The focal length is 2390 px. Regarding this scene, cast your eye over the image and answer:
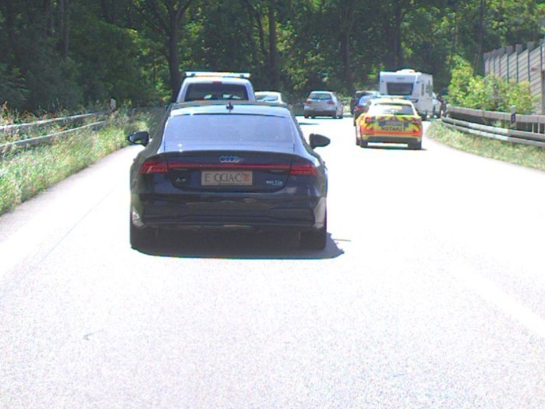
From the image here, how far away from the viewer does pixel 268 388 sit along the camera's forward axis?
40.7 ft

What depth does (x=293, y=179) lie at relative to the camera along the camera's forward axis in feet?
70.4

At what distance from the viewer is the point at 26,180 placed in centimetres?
2893

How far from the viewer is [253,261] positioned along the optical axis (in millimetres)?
21625

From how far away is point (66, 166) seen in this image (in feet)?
117

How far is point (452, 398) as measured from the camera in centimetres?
1202

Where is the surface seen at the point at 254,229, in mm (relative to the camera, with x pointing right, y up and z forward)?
(-160, -221, 21351)

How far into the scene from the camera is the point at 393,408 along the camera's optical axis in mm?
11791

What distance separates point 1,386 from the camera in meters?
12.5

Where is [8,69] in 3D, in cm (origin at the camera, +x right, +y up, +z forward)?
(-775, 393, 7007)

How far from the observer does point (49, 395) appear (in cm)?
1213
